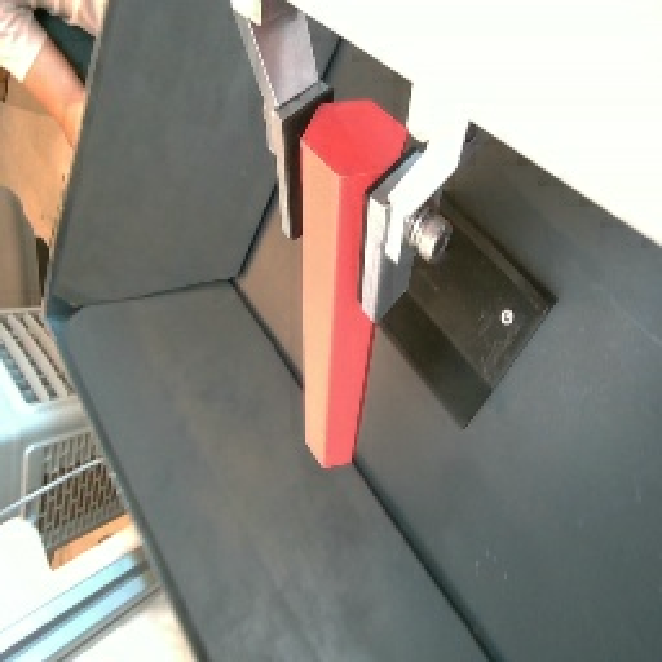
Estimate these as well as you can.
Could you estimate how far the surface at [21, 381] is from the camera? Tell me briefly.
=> 98.1cm or so.
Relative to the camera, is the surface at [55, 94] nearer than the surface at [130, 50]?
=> Nope.
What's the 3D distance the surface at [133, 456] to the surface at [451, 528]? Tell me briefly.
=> approx 34.5cm
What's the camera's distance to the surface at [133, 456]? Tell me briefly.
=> Approximately 44.9cm.
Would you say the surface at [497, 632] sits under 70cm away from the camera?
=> Yep.
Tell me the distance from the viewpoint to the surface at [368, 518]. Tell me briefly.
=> Maybe 41.8cm.
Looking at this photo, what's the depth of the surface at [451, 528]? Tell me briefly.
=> The surface at [451, 528] sits about 39.3cm away.
